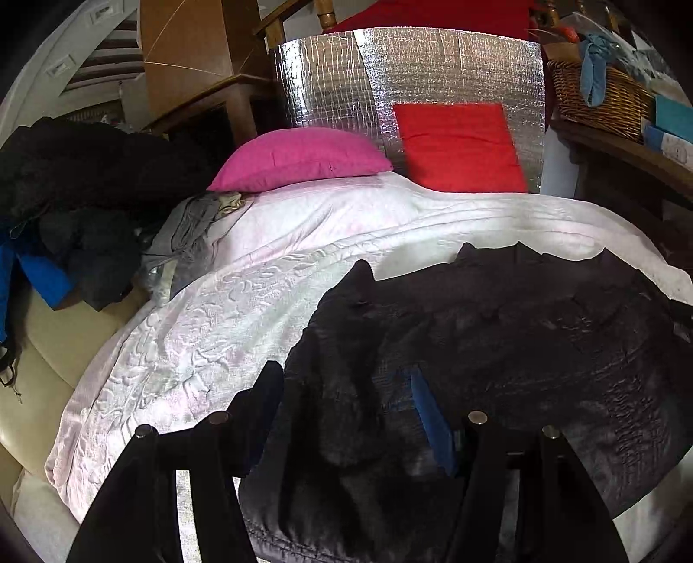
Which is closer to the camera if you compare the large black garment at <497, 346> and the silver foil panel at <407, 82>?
the large black garment
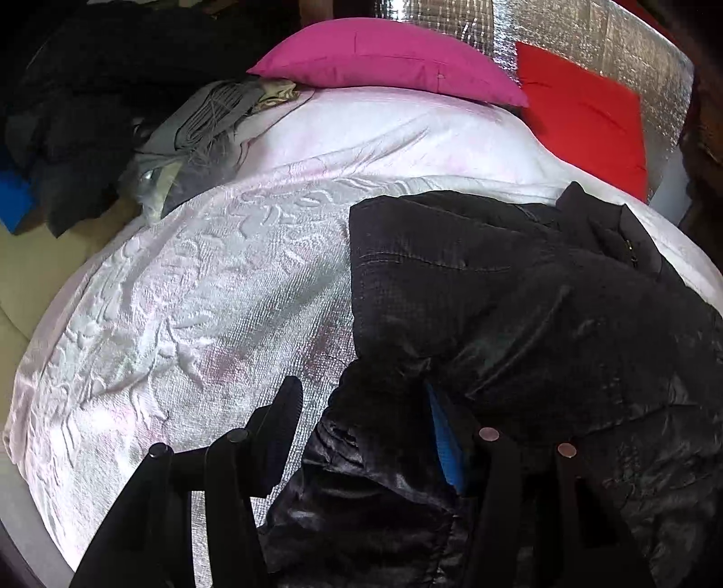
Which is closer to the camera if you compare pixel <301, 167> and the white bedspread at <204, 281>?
the white bedspread at <204, 281>
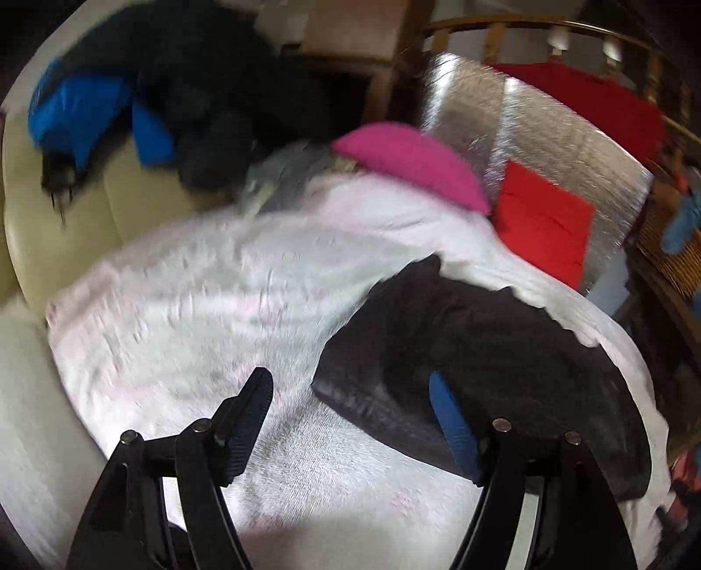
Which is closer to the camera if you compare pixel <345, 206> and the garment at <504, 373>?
the garment at <504, 373>
